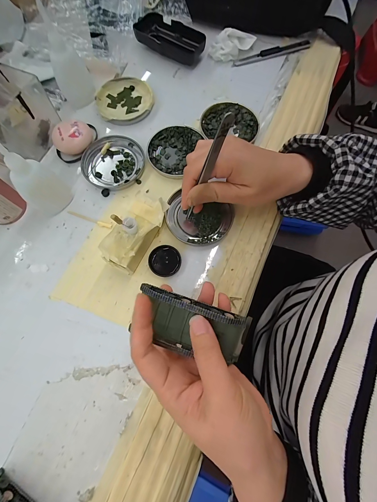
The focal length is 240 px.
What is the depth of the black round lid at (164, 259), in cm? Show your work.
Endpoints: (148, 261), (181, 261)
Real size ~ 3.8 cm
Size in the image = 181 - 148 = 33 px
Depth = focal length * real size / size in the image = 240 * 3.8 / 33 = 27.6 cm
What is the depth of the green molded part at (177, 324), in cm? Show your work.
Endpoints: (139, 289), (250, 326)
Real size ~ 9.8 cm
Size in the image = sqrt((250 - 139)**2 + (326 - 289)**2) = 117 px
Depth = focal length * real size / size in the image = 240 * 9.8 / 117 = 20.1 cm
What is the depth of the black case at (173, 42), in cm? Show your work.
Endpoints: (135, 22), (201, 53)
Real size ~ 11.3 cm
Size in the image = sqrt((201 - 135)**2 + (53 - 22)**2) = 73 px
Depth = focal length * real size / size in the image = 240 * 11.3 / 73 = 37.2 cm
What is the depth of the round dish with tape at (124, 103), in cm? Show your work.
Endpoints: (95, 99), (154, 99)
Real size ~ 8.5 cm
Size in the image = 154 - 95 = 59 px
Depth = focal length * real size / size in the image = 240 * 8.5 / 59 = 34.6 cm
